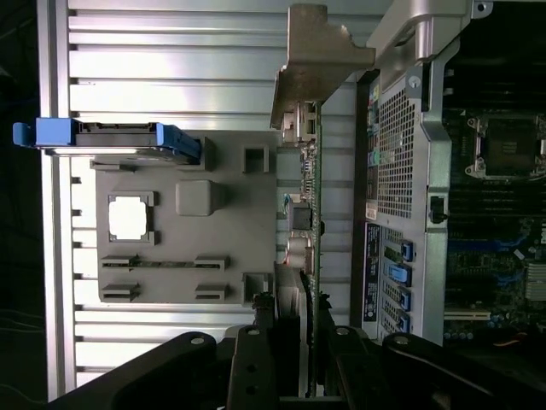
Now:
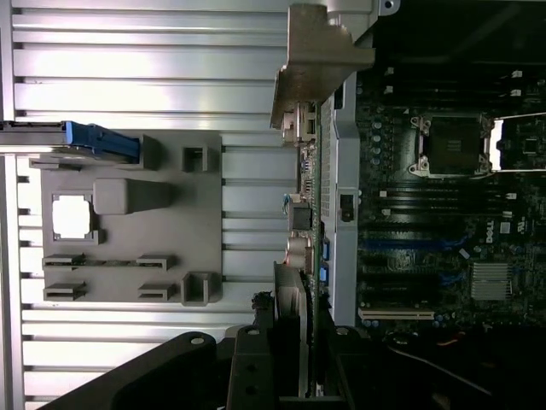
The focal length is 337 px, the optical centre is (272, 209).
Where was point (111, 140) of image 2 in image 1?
[184, 141]
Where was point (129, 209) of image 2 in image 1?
[210, 211]
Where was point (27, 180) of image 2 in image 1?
[79, 181]
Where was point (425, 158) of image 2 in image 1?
[481, 160]
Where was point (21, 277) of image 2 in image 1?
[74, 278]
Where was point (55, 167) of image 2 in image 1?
[115, 168]
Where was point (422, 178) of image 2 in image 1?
[478, 179]
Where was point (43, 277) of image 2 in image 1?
[95, 278]
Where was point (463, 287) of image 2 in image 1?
[517, 288]
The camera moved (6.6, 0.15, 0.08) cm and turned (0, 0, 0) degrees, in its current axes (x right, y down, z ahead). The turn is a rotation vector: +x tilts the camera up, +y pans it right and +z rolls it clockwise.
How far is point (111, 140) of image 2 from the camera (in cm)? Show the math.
Match in image 1: (184, 141)
Lens distortion: small
With the camera's turn undone = (184, 141) rotated by (0, 0, 0) degrees = (184, 141)
Shift in x = 184 − 111 = 73 px
Pixels from centre = 184 − 272 = -88 px
Depth = (focal length × move right − pixels from centre × move ahead) ÷ shift = (337 × 6.6 − (-88) × 0.08) ÷ 73 = (2224.2 − (-7.04)) ÷ 73 = 2231.24 ÷ 73 = 30.6 cm
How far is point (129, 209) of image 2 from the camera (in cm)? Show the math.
Match in image 1: (210, 211)
Lens distortion: small
With the camera's turn undone = (210, 211) rotated by (0, 0, 0) degrees = (210, 211)
Shift in x = 210 − 129 = 81 px
Pixels from centre = 210 − 272 = -62 px
Depth = (focal length × move right − pixels from centre × move ahead) ÷ shift = (337 × 6.6 − (-62) × 0.08) ÷ 81 = (2224.2 − (-4.96)) ÷ 81 = 2229.16 ÷ 81 = 27.5 cm
